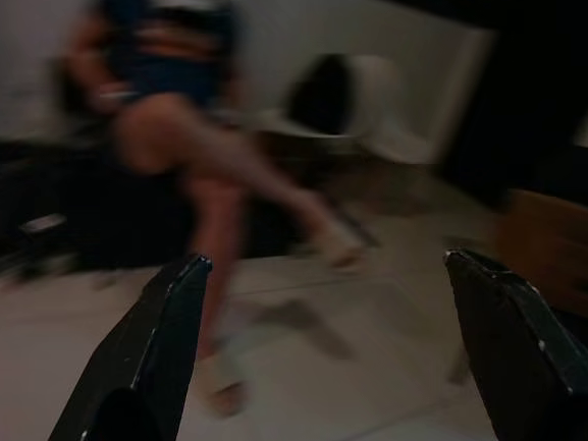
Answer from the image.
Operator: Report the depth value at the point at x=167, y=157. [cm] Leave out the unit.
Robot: 91.7
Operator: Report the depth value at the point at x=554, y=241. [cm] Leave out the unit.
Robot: 87.7
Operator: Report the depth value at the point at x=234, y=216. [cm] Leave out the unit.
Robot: 92.7
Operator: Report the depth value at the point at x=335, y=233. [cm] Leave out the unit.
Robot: 97.4
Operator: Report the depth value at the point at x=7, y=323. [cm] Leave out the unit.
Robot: 96.9
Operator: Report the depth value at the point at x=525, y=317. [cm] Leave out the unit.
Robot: 7.7
